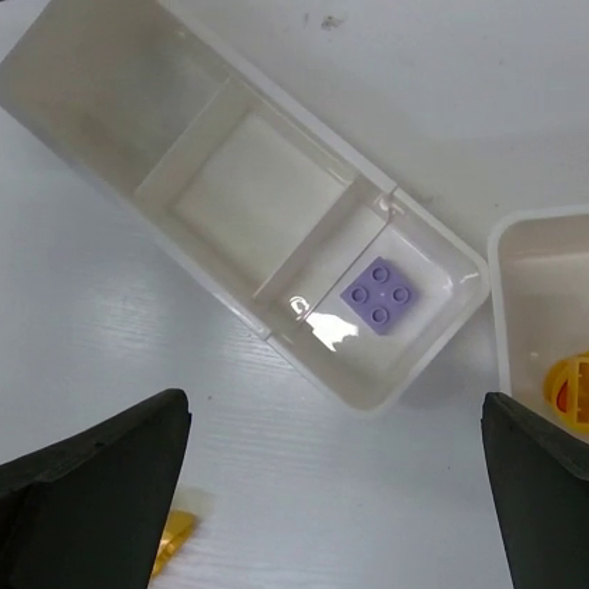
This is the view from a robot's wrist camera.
Q1. Which way, rightward or leftward in the camera's view, must the yellow lego at (173, 541) be slid to knock into the purple lego at (380, 297)?
A1. Rightward

Q2. Reading the camera's view from left to right, is the gripper reached before the yellow lego at (173, 541)?
A2. No

Q3. After applying np.flipud to the image, which would appear lower, the yellow lego at (173, 541) or the purple lego at (380, 297)?
A3. The purple lego

